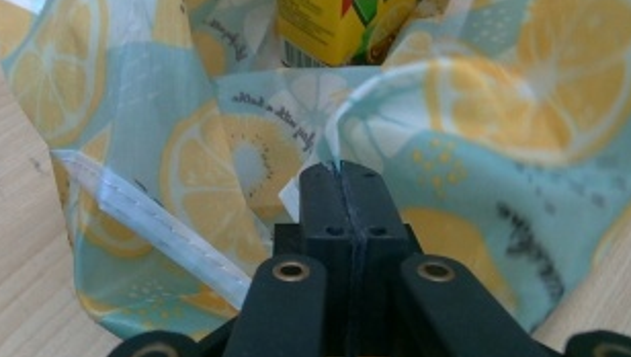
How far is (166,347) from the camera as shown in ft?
0.190

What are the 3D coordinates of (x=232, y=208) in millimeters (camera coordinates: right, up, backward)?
(-23, -8, -124)

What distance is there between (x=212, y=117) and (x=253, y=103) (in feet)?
0.167

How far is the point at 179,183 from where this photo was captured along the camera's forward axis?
0.116 meters

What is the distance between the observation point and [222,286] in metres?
0.110

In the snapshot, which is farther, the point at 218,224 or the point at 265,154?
the point at 265,154

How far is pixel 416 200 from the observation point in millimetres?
130

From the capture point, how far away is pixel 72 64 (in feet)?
0.351

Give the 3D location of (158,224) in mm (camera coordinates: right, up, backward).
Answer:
(-39, -11, -107)

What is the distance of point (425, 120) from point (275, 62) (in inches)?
5.19

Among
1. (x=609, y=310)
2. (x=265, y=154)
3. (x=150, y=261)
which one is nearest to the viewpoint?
(x=150, y=261)

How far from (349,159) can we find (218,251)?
0.045m

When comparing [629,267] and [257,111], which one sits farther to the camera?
[629,267]

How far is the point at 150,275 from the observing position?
0.132m

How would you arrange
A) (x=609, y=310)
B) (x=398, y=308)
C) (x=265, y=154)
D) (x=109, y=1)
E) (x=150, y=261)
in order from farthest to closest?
(x=609, y=310)
(x=265, y=154)
(x=150, y=261)
(x=109, y=1)
(x=398, y=308)

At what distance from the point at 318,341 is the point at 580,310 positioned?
6.67 inches

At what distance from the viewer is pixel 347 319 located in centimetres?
8.3

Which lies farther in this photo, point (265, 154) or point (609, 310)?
point (609, 310)

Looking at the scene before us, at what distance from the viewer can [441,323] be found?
0.201 feet

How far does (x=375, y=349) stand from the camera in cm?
8.2

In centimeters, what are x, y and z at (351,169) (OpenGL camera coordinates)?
(0.9, 0.2, -11.2)

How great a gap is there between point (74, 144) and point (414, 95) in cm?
9.2
